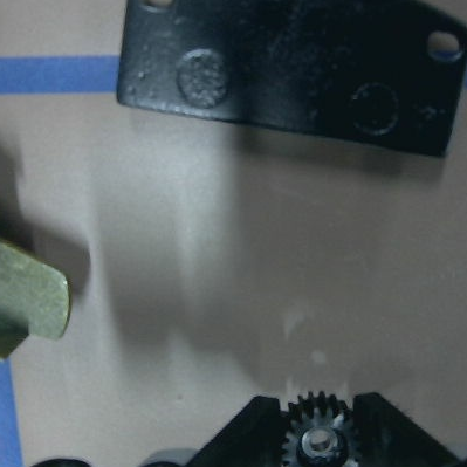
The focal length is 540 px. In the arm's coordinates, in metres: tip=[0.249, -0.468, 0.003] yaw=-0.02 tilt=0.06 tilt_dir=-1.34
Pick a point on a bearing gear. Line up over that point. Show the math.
Bearing gear: at (320, 437)
Going straight down, the gripper lands at: (311, 398)
Error right in the picture: about -0.001 m
Error up in the picture: about 0.010 m (as if seen from straight overhead; perspective puts the point's pixel below the landing spot)
Picture right, in the arm's axes = (cos(yaw), sin(yaw)) = (cos(-0.02), sin(-0.02)) = (1.000, -0.020)
Picture up, in the arm's axes = (-sin(yaw), cos(yaw)) = (0.020, 1.000)
Move = error right * picture right + error up * picture up = -0.001 * (1.000, -0.020) + 0.010 * (0.020, 1.000) = (-0.001, 0.010) m
Target = tip + move = (0.249, -0.468) + (-0.001, 0.010) = (0.248, -0.458) m
Distance to move = sqrt((-0.001)^2 + 0.010^2) = 0.010 m
Lined up already (within 0.02 m)? 0.010 < 0.02, so yes
